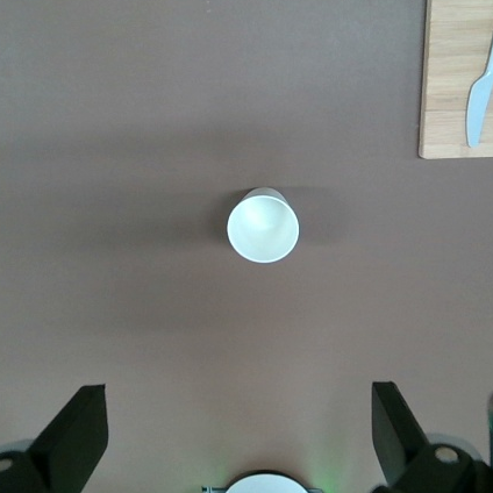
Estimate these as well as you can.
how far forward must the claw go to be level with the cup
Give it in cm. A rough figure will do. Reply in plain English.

Looking down the gripper's axis, the fingertips are behind the cup by 38 cm.

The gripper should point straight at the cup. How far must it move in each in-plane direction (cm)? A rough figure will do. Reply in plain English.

To center the cup on the tool axis, the gripper moves 1 cm right and 2 cm up.

